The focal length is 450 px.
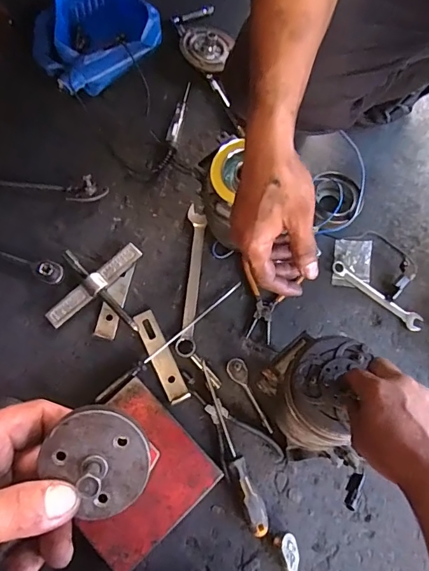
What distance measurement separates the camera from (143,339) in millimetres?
700

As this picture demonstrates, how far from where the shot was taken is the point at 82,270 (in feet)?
2.328

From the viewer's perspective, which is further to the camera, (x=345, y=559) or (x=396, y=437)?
(x=345, y=559)

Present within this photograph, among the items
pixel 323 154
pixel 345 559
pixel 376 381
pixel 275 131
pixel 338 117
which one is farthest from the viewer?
pixel 323 154

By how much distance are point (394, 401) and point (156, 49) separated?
73.3cm

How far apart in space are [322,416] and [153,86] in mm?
646

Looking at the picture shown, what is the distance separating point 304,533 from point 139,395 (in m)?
0.311

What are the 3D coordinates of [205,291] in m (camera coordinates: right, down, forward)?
(-0.015, 0.010, 0.728)

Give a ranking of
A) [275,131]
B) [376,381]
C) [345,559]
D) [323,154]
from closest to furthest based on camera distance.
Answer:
[275,131] < [376,381] < [345,559] < [323,154]

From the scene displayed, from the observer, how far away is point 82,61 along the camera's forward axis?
75.0 cm

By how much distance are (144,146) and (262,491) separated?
60.1cm

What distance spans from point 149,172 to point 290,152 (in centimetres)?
46.1

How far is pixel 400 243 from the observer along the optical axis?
0.766 metres

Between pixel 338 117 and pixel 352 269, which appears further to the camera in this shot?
pixel 352 269

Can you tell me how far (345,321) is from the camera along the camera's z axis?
0.727 meters

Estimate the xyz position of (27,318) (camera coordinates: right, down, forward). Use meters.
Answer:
(-0.296, 0.052, 0.710)

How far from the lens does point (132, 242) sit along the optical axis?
75.1 cm

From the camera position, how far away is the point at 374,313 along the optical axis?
2.400ft

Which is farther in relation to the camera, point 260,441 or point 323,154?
point 323,154

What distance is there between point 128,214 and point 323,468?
508mm

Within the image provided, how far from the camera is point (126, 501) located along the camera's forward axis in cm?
24.5

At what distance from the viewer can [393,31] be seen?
45.3 centimetres

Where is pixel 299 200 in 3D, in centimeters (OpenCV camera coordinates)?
(7.0, -7.0, 37.0)
